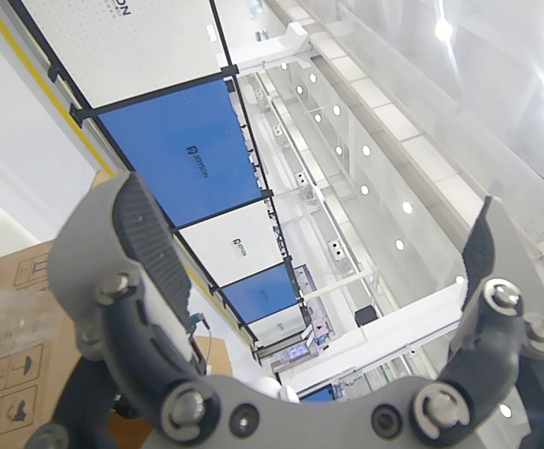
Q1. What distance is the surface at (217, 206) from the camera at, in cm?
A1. 354 centimeters

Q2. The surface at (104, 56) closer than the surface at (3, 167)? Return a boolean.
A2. false

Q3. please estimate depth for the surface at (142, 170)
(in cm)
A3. 295 centimeters

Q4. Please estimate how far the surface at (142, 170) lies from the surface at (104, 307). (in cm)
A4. 309 centimeters

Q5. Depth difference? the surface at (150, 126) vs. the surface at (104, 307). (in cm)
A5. 257 centimeters

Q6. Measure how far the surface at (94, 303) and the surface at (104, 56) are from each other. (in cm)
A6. 260 centimeters

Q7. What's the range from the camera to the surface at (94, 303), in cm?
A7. 8 centimeters

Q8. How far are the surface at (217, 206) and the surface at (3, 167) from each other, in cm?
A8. 207 centimeters

